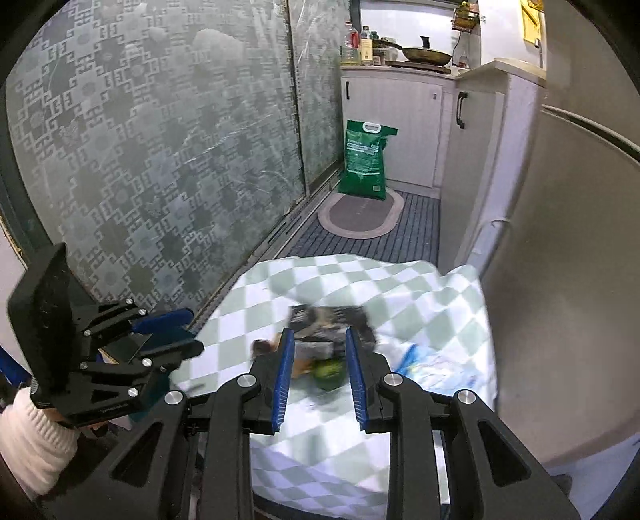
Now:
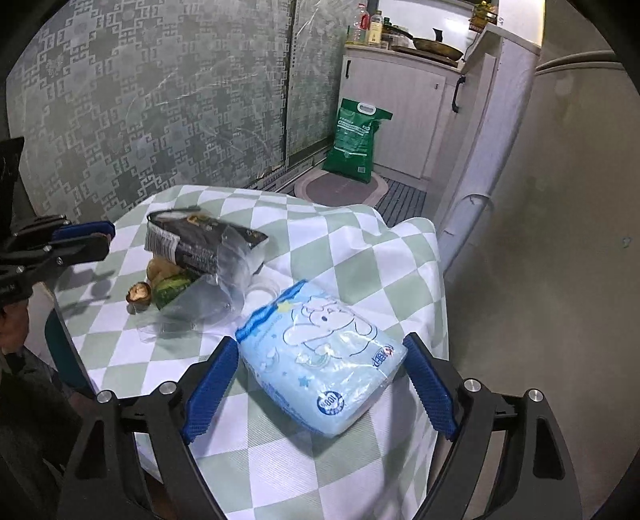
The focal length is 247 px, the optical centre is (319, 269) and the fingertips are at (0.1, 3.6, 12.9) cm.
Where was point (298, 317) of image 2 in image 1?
[424, 373]
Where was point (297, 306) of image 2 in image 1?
[420, 365]
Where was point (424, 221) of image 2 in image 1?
[468, 270]
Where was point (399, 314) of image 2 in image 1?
[469, 352]
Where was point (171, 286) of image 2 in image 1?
[331, 371]
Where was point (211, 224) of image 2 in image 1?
[345, 318]
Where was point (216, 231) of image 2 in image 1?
[353, 327]
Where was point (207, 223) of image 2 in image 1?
[343, 319]
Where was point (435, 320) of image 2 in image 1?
[489, 350]
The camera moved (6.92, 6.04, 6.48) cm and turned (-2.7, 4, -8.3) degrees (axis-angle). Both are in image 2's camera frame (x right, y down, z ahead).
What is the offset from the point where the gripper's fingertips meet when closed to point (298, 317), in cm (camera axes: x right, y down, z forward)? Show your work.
Same point in image 1: (424, 373)
Lens distortion: too large to triangulate
Estimated depth ≈ 11.4 cm
Right of the camera = (x - centre x) · depth / focal length = (298 - 319) · 11.4 / 247 = -1.0 cm
Down from the camera = (y - centre y) · depth / focal length = (317 - 269) · 11.4 / 247 = 2.2 cm
Offset = (right, down, depth) - fingertips = (-1.0, 2.2, 11.4) - (0.1, 3.6, 12.9) = (-1.1, -1.4, -1.5) cm
Between the fingers? maybe
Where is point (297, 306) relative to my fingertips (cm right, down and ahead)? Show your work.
Same point in image 1: (420, 365)
Lens distortion: too large to triangulate
Estimated depth ≈ 12.0 cm
Right of the camera = (x - centre x) · depth / focal length = (297 - 319) · 12.0 / 247 = -1.1 cm
Down from the camera = (y - centre y) · depth / focal length = (306 - 269) · 12.0 / 247 = 1.8 cm
Offset = (right, down, depth) - fingertips = (-1.1, 1.8, 12.0) - (0.1, 3.6, 12.9) = (-1.2, -1.8, -0.9) cm
Between the fingers? no
